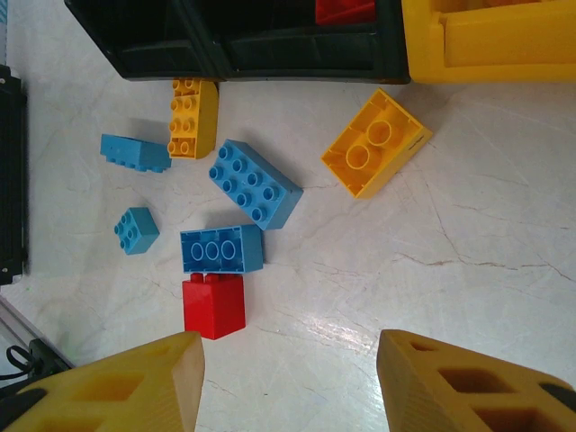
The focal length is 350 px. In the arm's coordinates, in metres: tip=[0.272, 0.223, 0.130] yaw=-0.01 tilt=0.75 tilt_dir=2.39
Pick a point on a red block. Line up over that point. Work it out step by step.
Red block: pixel (212, 297)
Where the gripper would land: (414, 284)
Gap right in the picture ≈ -0.126 m
Gap up in the picture ≈ -0.015 m
Picture right, in the arm's axes = (cos(yaw), sin(yaw)) = (cos(-0.01), sin(-0.01)) = (1.000, -0.010)
Picture up, in the arm's axes = (-sin(yaw), cos(yaw)) = (0.010, 1.000)
Move = gap right × picture right + gap up × picture up = -0.126 × (1.000, -0.010) + (-0.015) × (0.010, 1.000) = (-0.126, -0.014) m
Target = tip + move = (0.272, 0.223) + (-0.126, -0.014) = (0.146, 0.209) m
Length of the move = √((-0.126)² + (-0.014)²) = 0.127 m
Lined up to begin with (within 0.02 m)? 0.127 ≥ 0.02, so no
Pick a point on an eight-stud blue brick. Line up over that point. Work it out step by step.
Eight-stud blue brick: pixel (132, 153)
Where the gripper would land: (414, 284)
Gap right in the picture ≈ -0.214 m
Gap up in the picture ≈ 0.094 m
Picture right, in the arm's axes = (cos(yaw), sin(yaw)) = (cos(-0.01), sin(-0.01)) = (1.000, -0.010)
Picture up, in the arm's axes = (-sin(yaw), cos(yaw)) = (0.010, 1.000)
Move = gap right × picture right + gap up × picture up = -0.214 × (1.000, -0.010) + 0.094 × (0.010, 1.000) = (-0.213, 0.096) m
Target = tip + move = (0.272, 0.223) + (-0.213, 0.096) = (0.059, 0.319) m
Length of the move = √((-0.213)² + 0.096²) = 0.234 m
Lined up to begin with (within 0.02 m)? 0.234 ≥ 0.02, so no
